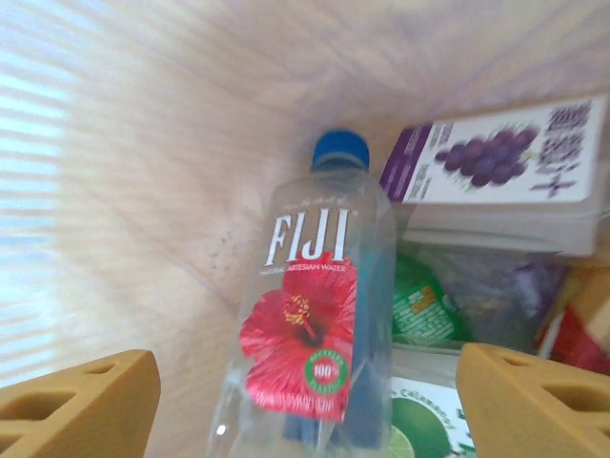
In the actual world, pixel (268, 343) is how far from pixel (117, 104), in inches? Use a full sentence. From pixel (268, 343) to pixel (117, 104) it is 3.5 in.
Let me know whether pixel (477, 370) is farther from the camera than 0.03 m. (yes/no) yes
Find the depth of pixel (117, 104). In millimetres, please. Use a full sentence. In this image, the depth of pixel (117, 104) is roughly 115 mm.
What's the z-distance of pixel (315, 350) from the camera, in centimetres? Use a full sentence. From the lens, pixel (315, 350) is about 11.4 cm away.
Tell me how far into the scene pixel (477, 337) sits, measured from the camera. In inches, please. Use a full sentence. Measured from the camera, pixel (477, 337) is 9.3 in away.
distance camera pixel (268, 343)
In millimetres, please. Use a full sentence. Pixel (268, 343) appears at a camera distance of 119 mm.
